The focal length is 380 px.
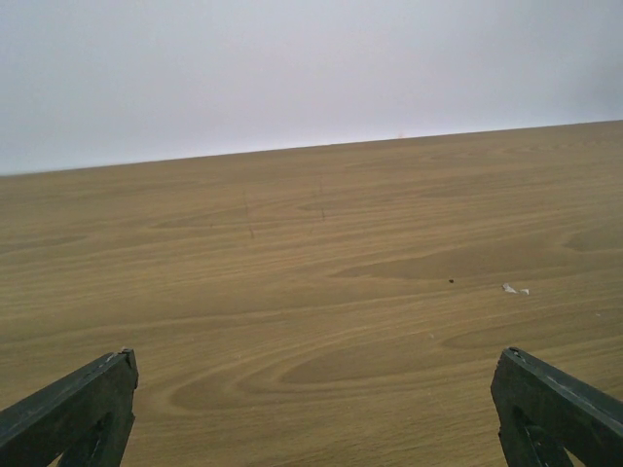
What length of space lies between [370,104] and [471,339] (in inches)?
12.82

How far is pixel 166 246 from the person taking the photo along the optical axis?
0.300m

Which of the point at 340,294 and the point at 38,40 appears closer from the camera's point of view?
the point at 340,294

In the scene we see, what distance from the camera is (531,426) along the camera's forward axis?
8.0 cm

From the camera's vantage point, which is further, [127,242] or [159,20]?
[159,20]

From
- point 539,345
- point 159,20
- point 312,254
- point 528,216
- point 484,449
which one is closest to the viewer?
point 484,449

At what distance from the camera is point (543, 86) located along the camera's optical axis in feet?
1.657

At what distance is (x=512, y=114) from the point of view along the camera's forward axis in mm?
519

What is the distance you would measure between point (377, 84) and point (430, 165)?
12.4 cm

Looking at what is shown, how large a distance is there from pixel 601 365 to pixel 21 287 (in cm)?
37.3

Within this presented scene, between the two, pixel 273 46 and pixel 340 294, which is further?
pixel 273 46

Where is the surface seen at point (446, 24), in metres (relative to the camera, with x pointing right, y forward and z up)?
(0.154, 0.429, 0.241)

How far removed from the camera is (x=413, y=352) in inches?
8.76

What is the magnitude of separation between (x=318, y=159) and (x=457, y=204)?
15.5cm

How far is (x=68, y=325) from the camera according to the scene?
238 millimetres

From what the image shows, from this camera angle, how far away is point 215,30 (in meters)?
0.382

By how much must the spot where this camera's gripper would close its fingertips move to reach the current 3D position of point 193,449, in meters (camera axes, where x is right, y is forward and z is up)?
(-0.056, 0.084, -0.066)

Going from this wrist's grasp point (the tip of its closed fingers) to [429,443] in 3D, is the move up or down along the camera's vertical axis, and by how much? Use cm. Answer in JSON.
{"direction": "down", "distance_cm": 6.5}

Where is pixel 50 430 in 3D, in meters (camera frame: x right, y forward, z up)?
(-0.045, 0.065, -0.033)

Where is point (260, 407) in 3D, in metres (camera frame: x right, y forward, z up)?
(-0.026, 0.196, -0.087)

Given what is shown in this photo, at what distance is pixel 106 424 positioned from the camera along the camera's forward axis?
0.270ft

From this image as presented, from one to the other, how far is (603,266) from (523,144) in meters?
0.224

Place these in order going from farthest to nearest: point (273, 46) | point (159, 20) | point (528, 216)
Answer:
point (273, 46) → point (159, 20) → point (528, 216)

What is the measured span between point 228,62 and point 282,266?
248mm

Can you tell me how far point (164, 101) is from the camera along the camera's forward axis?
0.410m

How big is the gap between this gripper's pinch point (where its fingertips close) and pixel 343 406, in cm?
11.5

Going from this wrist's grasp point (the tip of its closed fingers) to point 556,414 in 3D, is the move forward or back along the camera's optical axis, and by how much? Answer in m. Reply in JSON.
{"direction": "back", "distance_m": 0.025}
